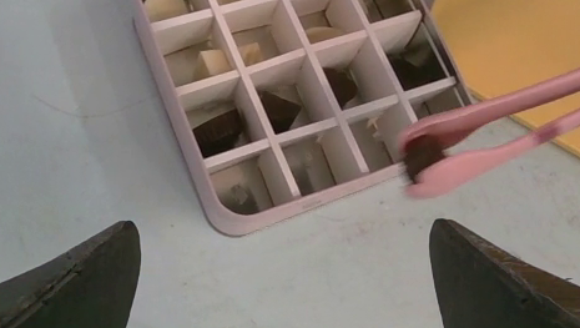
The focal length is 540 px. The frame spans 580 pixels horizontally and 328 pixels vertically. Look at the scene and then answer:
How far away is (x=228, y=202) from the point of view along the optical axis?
34.9 cm

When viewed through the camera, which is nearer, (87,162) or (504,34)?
(87,162)

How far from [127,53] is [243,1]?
0.298 ft

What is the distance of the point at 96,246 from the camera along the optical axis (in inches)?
4.65

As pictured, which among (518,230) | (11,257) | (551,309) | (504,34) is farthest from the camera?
(504,34)

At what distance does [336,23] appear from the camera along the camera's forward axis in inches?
15.26

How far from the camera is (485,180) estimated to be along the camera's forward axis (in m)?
0.400

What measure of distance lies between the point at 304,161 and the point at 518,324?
0.901ft

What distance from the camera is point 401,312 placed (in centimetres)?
35.7

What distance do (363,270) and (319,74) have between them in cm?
13.3

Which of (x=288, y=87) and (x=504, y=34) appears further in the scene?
(x=504, y=34)

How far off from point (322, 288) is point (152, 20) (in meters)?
0.208

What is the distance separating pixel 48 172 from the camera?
33.6cm

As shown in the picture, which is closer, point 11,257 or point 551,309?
point 551,309

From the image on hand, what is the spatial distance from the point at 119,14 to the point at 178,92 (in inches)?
4.11

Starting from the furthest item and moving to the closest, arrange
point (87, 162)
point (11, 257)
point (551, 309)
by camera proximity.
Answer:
point (87, 162) → point (11, 257) → point (551, 309)

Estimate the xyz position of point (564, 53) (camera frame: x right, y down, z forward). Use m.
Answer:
(0.232, -0.094, 0.450)

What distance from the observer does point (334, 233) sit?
36.4 centimetres

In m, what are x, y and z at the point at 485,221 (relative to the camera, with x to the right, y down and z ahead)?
(0.143, 0.042, 0.389)

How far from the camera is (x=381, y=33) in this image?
1.192 feet

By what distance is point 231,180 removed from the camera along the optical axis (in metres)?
0.353

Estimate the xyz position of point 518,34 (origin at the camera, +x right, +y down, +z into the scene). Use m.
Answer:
(0.191, -0.108, 0.445)

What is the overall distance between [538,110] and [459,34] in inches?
3.43
